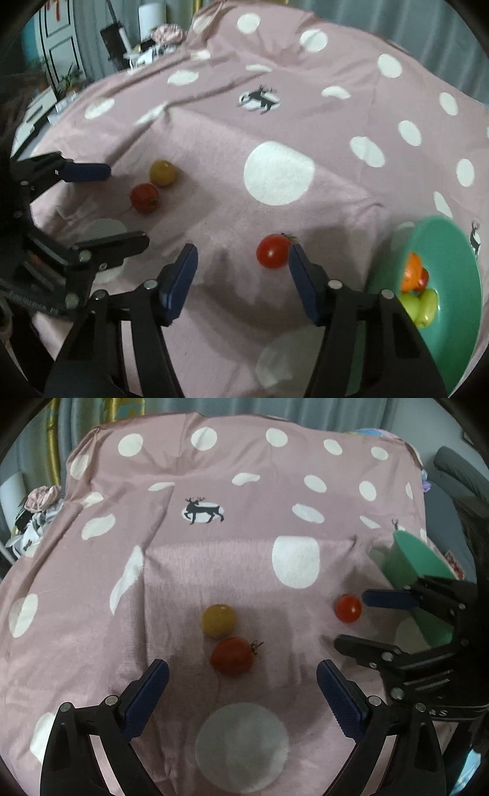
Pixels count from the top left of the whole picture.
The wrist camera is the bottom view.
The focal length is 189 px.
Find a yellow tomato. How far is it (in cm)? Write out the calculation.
Position in the image: (218, 620)
Endpoints: (200, 621), (236, 621)
Size in the image = 236 − 200 = 36 px
Actual size ≈ 2.9 cm
Depth = focal length × actual size ÷ size in the image = 189 × 2.9 ÷ 36 = 15.2 cm
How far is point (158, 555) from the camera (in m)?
0.16
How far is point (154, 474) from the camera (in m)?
0.34
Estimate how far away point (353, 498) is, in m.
0.42
